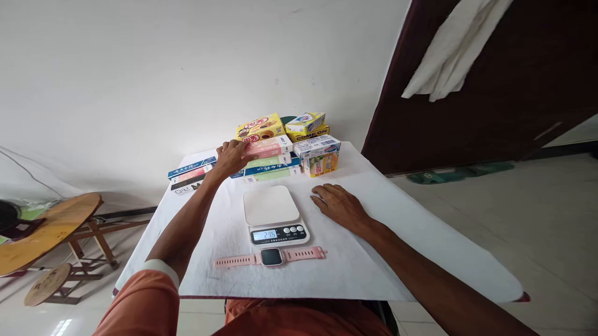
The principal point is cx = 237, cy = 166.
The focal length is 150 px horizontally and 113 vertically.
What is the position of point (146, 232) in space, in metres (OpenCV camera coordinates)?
(-0.294, 0.282, 0.485)

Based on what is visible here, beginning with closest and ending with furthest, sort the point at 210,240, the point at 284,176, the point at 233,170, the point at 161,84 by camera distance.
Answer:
1. the point at 233,170
2. the point at 210,240
3. the point at 284,176
4. the point at 161,84

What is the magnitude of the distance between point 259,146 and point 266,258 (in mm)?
345

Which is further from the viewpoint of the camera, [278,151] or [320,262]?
[278,151]

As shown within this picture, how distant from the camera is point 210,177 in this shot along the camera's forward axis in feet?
1.102

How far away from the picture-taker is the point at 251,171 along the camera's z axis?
0.490 metres

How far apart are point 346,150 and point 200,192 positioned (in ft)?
1.596

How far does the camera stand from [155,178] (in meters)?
1.216

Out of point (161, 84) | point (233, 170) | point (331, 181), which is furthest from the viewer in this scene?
point (161, 84)

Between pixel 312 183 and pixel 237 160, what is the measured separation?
0.255m

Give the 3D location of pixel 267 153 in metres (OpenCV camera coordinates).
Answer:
(0.081, -0.047, 0.416)

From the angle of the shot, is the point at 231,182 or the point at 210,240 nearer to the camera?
the point at 210,240

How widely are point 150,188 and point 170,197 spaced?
0.865 m

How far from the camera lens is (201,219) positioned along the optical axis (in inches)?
12.00

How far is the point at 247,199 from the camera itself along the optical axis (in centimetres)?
42.5

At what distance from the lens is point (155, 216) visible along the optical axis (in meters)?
0.535

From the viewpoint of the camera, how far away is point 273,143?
1.353 feet

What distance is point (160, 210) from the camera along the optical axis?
0.556 m

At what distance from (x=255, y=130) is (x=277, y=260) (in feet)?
1.387

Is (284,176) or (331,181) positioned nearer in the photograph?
(331,181)

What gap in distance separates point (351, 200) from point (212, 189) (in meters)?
0.301

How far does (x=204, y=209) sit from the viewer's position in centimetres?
31.2

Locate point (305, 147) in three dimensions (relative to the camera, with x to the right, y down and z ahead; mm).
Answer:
(173, -64, 383)
